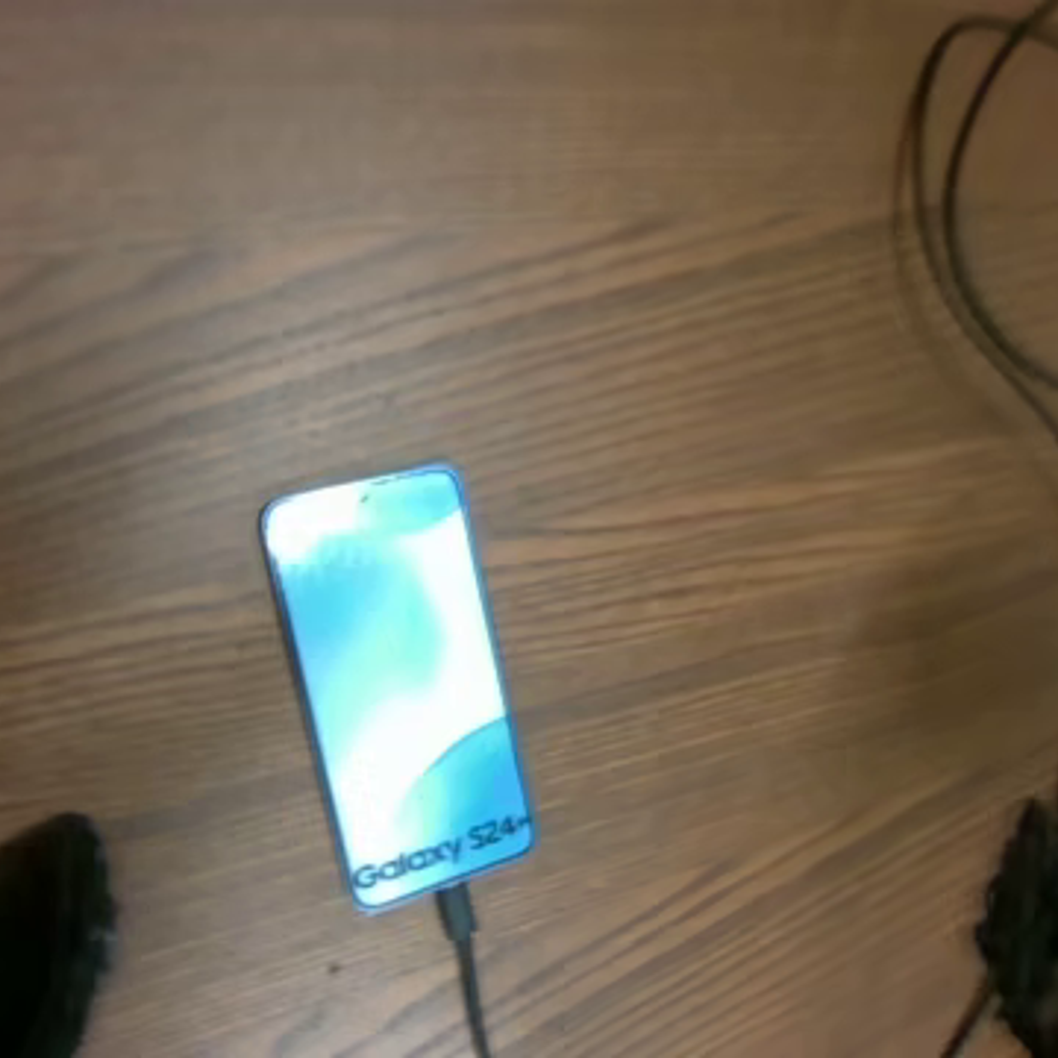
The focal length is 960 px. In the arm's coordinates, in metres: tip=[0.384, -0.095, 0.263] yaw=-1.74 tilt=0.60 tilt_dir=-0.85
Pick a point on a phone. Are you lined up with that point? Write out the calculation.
Phone: pixel (371, 556)
Going straight down, the gripper lands at: (265, 619)
Offset right in the picture: about 0.037 m
Offset up in the picture: about 0.023 m
Picture right, in the arm's axes = (cos(yaw), sin(yaw)) = (cos(-1.74), sin(-1.74)) = (-0.168, -0.986)
Picture up, in the arm's axes = (-sin(yaw), cos(yaw)) = (0.986, -0.168)
Move = offset right * picture right + offset up * picture up = 0.037 * (-0.168, -0.986) + 0.023 * (0.986, -0.168) = (0.016, -0.040) m
Target = tip + move = (0.384, -0.095) + (0.016, -0.040) = (0.400, -0.135) m
Length of the move = sqrt(0.016^2 + (-0.040)^2) = 0.043 m
Lined up (within 0.02 m)? 0.043 >= 0.02, so no
